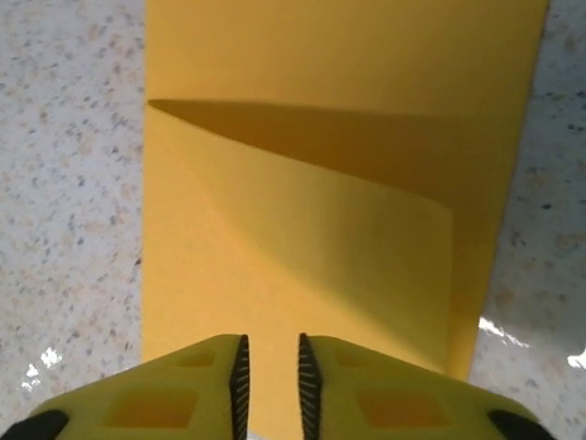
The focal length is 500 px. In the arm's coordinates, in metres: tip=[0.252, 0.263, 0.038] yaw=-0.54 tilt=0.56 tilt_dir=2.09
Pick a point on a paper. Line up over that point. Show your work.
Paper: pixel (353, 18)
Where the gripper would land: (338, 293)
Gap right in the picture ≈ 0.003 m
Gap up in the picture ≈ 0.063 m
Picture right, in the arm's axes = (cos(yaw), sin(yaw)) = (cos(-0.54), sin(-0.54)) = (0.858, -0.514)
Picture up, in the arm's axes = (-sin(yaw), cos(yaw)) = (0.514, 0.858)
Move = gap right × picture right + gap up × picture up = 0.003 × (0.858, -0.514) + 0.063 × (0.514, 0.858) = (0.035, 0.053) m
Goal = tip + move = (0.252, 0.263) + (0.035, 0.053) = (0.287, 0.316) m
Distance to move = √(0.035² + 0.053²) = 0.064 m
Lined up already (within 0.02 m)? 0.064 ≥ 0.02, so no
